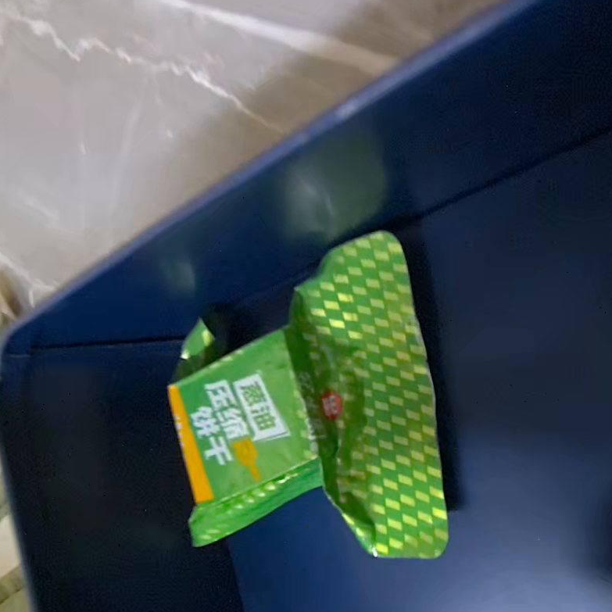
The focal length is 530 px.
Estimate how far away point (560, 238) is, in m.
0.110
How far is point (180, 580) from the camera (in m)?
0.151
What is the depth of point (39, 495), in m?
0.125
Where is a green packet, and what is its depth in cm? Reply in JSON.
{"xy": [304, 413], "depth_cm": 12.2}
